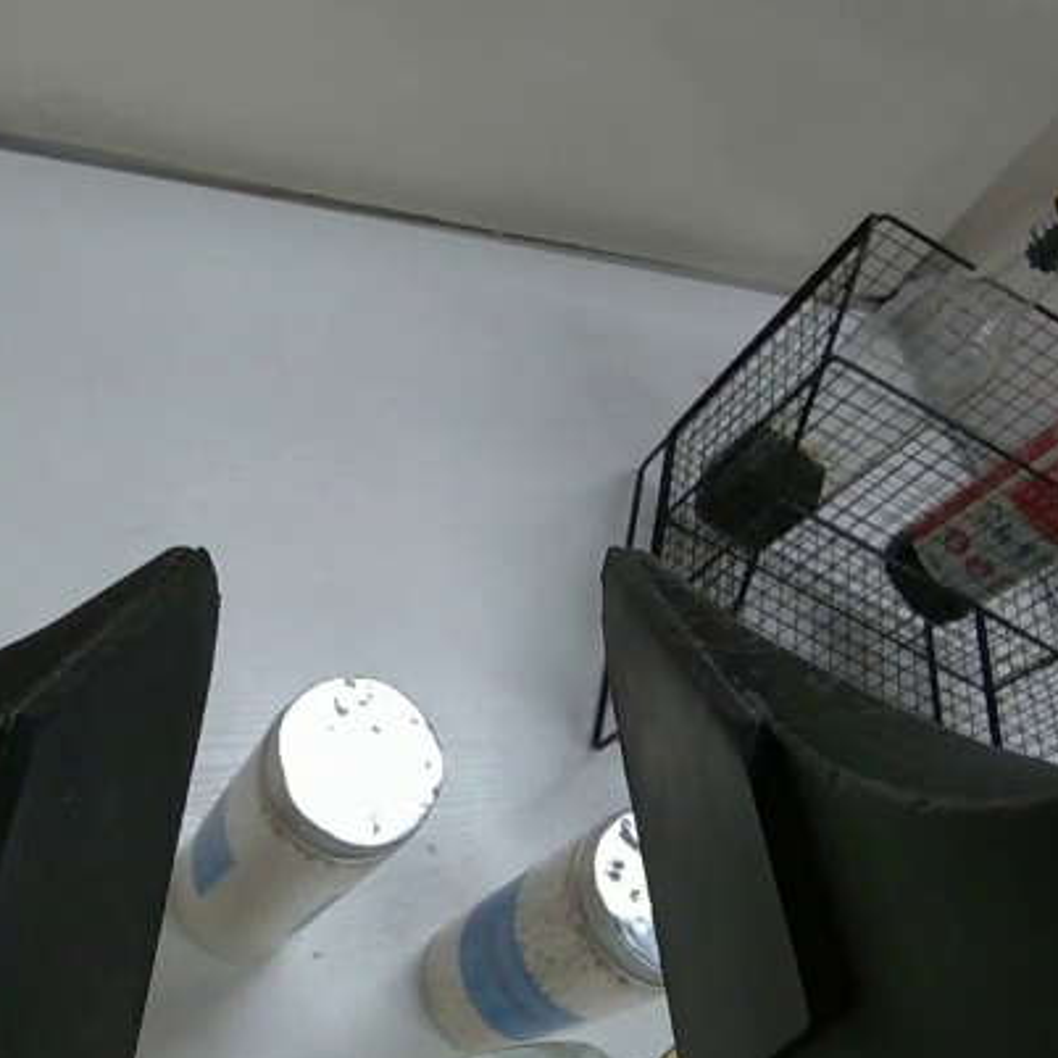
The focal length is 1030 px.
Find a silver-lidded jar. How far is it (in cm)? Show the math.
Pixel: (343, 780)
Edge pixels: (245, 764), (362, 881)
Size in the image = √((362 - 245)² + (881 - 764)²) = 165 px
True size ≈ 5.3 cm
Depth = focal length × true size / size in the image = 1030 × 5.3 / 165 = 33.1 cm
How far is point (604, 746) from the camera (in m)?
0.551
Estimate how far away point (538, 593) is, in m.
0.596
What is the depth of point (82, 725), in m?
0.095
